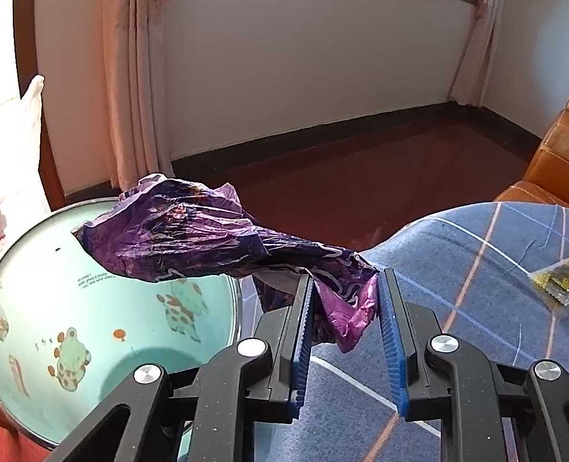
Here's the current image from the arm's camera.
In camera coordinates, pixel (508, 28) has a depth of 1.72 meters.
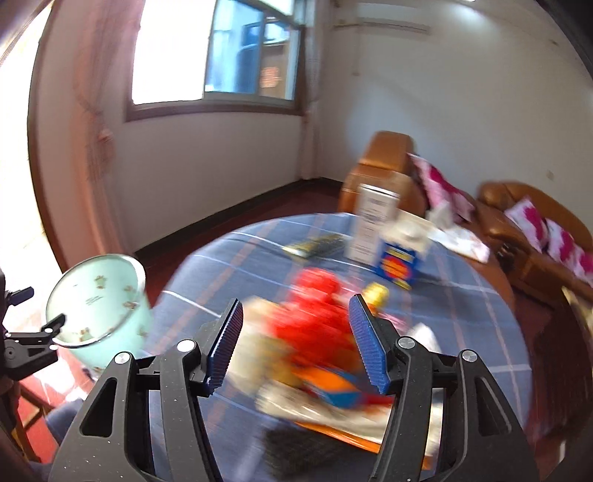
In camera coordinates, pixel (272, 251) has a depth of 0.39 meters.
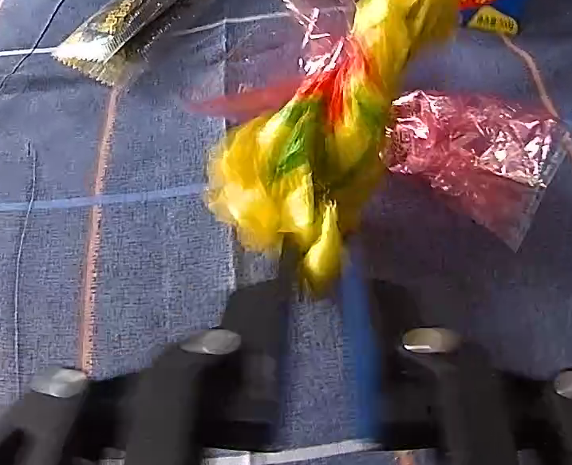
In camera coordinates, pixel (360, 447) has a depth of 0.13 meters.
